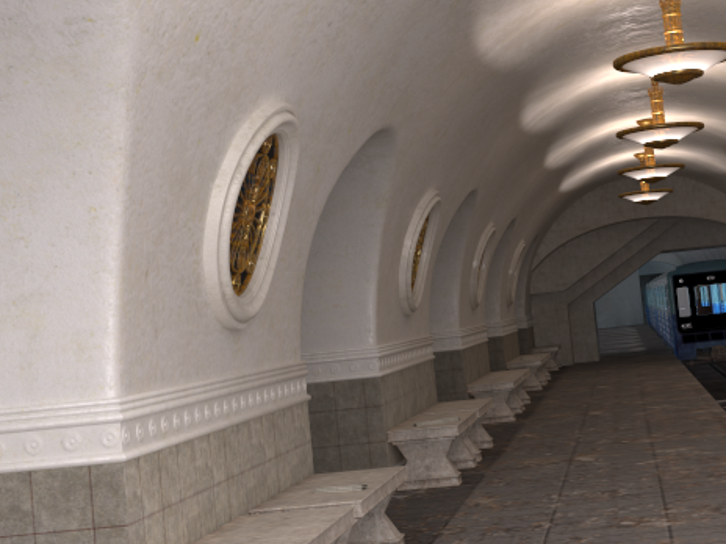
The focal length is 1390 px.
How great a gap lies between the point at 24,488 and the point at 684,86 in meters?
12.8

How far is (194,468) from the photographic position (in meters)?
6.73

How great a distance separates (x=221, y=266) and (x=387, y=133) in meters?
3.76

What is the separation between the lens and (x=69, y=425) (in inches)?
231

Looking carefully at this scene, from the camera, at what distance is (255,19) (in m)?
6.46

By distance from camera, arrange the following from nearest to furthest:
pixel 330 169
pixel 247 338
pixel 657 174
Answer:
pixel 247 338 → pixel 330 169 → pixel 657 174

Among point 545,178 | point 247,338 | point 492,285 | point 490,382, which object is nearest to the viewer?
point 247,338

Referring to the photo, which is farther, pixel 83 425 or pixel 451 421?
pixel 451 421

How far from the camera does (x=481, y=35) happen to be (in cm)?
1053

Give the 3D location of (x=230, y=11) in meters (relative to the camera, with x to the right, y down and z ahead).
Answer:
(-0.57, -1.14, 6.12)

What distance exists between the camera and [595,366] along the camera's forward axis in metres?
29.5

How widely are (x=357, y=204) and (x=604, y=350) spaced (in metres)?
27.2

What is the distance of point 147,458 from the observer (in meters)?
6.12

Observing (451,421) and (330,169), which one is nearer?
(330,169)

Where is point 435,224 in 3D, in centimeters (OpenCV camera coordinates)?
(72, -47, 1376)

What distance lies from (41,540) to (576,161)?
58.3ft

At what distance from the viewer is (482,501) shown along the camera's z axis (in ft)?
34.7

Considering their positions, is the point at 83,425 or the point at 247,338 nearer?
the point at 83,425

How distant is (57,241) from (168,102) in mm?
734

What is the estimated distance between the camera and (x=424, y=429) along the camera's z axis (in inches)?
461

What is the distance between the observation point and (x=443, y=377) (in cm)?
1767

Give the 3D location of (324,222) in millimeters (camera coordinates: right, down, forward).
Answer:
(-310, -410, 11583)

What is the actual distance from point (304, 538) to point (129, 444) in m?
0.94
